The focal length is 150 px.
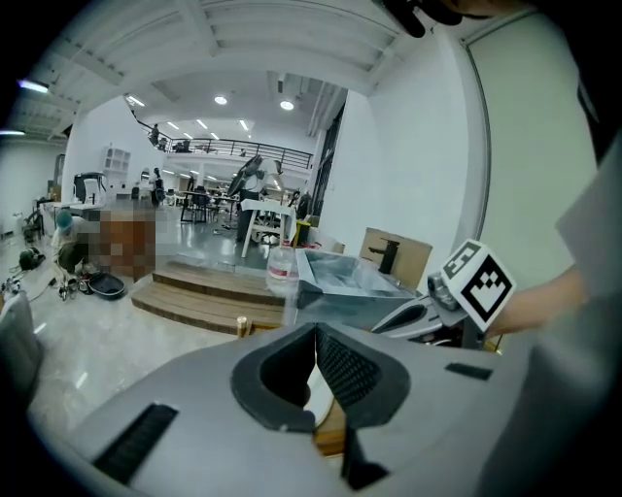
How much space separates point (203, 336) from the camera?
34.59 inches

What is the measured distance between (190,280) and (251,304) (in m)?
0.662

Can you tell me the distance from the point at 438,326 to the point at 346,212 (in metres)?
1.575

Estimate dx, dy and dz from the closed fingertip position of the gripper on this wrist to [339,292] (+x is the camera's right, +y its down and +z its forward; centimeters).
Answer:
(7.4, 7.7, 30.8)

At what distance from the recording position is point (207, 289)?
120.4 centimetres

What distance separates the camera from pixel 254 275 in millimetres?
1607

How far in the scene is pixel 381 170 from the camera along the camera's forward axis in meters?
1.011

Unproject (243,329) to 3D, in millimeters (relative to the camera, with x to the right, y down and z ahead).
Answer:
(-182, 216, 341)

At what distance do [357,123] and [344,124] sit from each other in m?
0.765

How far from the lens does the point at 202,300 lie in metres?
1.122

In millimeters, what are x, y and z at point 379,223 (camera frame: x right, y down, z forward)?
(477, -177, 972)

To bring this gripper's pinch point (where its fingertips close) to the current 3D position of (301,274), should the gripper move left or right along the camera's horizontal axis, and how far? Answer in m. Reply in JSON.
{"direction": "left", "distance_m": 0.042}

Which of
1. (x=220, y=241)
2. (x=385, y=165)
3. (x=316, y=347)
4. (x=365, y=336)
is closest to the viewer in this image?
(x=365, y=336)

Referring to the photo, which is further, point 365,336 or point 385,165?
point 385,165

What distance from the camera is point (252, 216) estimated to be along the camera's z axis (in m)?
1.676

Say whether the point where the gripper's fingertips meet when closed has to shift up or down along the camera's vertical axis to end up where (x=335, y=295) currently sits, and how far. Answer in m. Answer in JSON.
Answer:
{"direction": "down", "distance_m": 0.082}

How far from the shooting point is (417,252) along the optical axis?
60.8 cm

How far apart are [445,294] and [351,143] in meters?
2.201

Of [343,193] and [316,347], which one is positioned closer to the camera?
[316,347]

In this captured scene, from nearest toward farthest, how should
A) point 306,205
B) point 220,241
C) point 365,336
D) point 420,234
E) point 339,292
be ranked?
point 365,336 < point 339,292 < point 420,234 < point 220,241 < point 306,205

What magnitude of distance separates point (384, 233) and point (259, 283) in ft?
4.160

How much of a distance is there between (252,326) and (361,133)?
6.776 feet

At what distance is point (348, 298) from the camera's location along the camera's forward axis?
1.369 ft

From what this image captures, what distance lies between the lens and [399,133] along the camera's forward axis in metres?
0.793

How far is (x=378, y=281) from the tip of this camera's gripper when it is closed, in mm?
629

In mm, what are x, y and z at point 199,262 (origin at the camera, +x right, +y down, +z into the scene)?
(-1324, 164, 1485)
